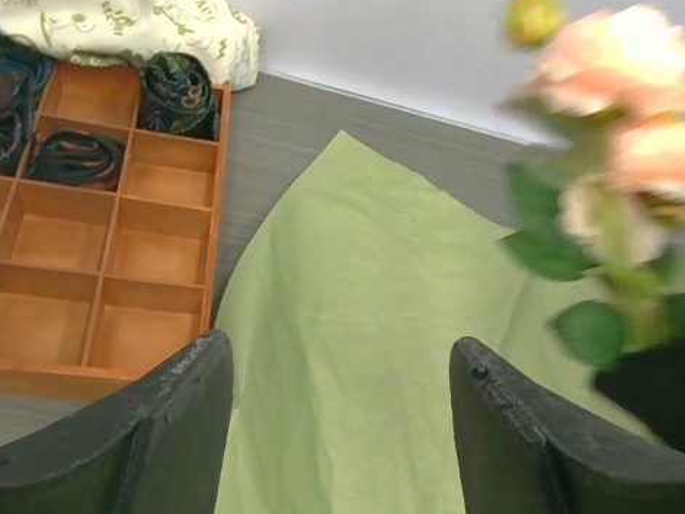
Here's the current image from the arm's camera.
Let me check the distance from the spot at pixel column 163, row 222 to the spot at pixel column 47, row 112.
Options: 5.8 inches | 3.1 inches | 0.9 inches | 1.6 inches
5.8 inches
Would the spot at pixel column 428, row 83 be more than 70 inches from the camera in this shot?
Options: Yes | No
No
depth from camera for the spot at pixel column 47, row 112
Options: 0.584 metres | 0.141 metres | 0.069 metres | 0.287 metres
0.584 metres
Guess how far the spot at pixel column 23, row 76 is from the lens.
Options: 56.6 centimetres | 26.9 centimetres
56.6 centimetres
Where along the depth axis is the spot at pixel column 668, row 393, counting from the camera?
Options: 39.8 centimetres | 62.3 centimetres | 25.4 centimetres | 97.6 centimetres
25.4 centimetres
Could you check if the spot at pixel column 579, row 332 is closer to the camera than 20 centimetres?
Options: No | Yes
No
